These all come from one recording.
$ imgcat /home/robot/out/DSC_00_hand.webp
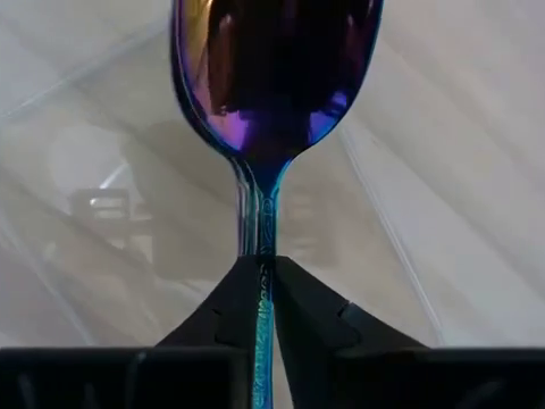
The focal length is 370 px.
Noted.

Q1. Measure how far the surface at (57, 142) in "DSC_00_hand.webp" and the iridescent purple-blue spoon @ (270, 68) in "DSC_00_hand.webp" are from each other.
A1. 0.078 metres.

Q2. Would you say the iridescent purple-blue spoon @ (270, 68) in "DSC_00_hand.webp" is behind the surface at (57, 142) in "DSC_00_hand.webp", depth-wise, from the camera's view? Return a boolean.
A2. False

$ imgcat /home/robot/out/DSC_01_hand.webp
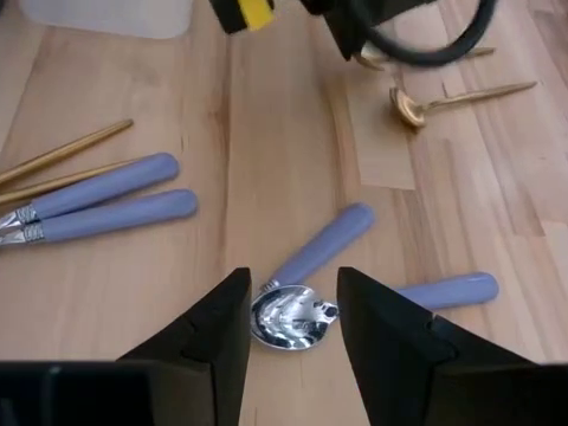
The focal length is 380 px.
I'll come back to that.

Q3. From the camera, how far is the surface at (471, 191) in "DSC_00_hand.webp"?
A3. 0.152 metres.

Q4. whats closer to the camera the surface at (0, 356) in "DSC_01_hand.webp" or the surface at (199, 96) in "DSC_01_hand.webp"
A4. The surface at (0, 356) in "DSC_01_hand.webp".

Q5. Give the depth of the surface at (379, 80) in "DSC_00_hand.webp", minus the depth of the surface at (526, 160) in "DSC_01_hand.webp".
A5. -0.178 metres.

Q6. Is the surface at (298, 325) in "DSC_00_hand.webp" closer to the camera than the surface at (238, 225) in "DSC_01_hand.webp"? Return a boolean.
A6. True

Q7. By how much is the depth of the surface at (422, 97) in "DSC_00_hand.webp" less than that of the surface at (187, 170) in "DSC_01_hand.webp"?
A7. 0.102 metres.

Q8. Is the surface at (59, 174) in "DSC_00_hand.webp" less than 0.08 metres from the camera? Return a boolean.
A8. False

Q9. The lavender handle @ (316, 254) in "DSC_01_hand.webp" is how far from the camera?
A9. 0.234 metres.

